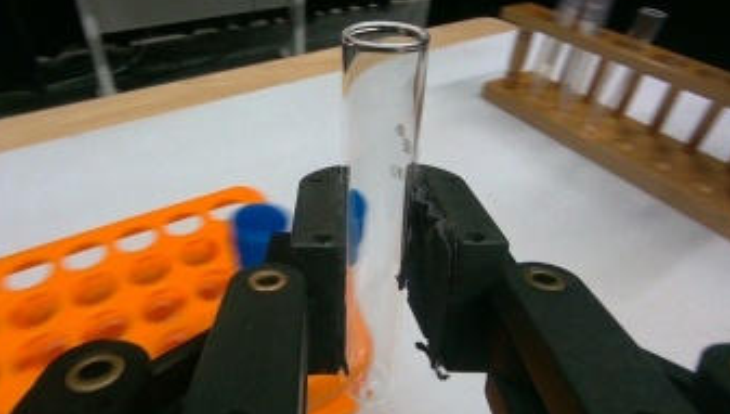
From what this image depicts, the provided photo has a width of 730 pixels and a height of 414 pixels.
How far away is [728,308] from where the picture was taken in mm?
278

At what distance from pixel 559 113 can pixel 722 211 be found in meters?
0.140

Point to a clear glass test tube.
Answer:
[384, 180]

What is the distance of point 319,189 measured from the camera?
0.092 metres

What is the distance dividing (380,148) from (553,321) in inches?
1.46

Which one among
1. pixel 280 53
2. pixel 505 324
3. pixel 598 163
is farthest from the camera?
pixel 280 53

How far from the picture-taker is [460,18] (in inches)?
56.85

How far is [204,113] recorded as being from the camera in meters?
0.397

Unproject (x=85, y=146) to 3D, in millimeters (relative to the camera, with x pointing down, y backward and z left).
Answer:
(-47, -346, 216)

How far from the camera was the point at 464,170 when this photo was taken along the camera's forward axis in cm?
36.2

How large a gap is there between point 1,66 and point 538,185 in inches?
66.31

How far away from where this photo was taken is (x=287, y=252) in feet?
0.274

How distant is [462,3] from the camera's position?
1.423 meters

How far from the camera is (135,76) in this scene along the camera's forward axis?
5.733 feet

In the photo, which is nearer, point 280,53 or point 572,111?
point 572,111

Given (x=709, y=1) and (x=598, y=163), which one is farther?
(x=709, y=1)

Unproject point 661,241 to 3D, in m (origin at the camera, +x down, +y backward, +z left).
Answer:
(0.022, -0.317, -0.191)

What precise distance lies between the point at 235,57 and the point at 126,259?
6.314 feet
